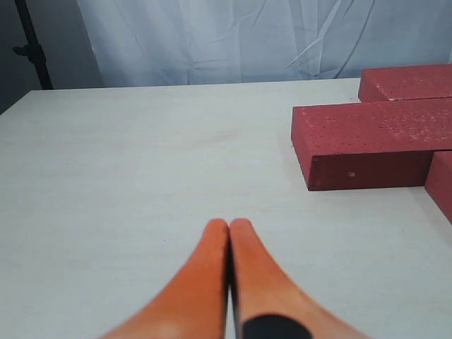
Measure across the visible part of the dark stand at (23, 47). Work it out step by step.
Real size ≈ 5.2 cm
Edge pixels: (14, 51), (38, 43)
Size in pixels = sqrt((38 - 14)^2 + (51 - 43)^2) = 25 px
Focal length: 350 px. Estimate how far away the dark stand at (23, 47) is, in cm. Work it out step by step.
Distance from the camera = focal length * real size / size in pixels = 350 * 5.2 / 25 = 72.8 cm
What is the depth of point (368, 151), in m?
0.373
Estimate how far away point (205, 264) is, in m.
0.086
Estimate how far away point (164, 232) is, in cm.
35.9
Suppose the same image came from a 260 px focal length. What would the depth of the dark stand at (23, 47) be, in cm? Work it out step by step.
Distance from the camera = focal length * real size / size in pixels = 260 * 5.2 / 25 = 54.1 cm
